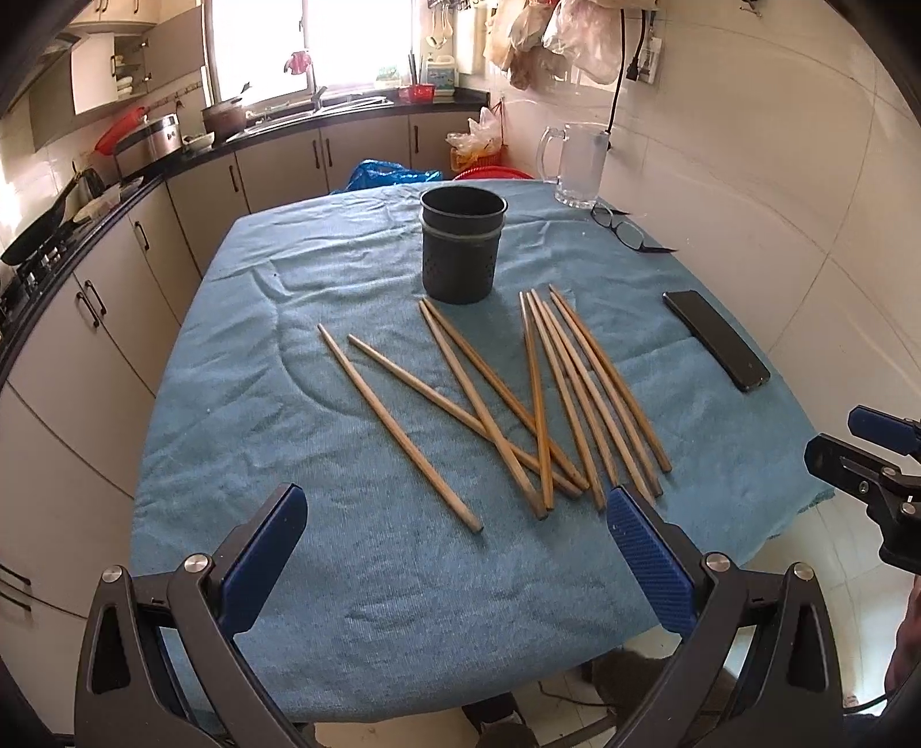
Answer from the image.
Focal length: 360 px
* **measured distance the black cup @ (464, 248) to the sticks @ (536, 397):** 15 cm
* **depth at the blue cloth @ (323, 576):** 18 cm
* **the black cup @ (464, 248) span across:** 7 cm
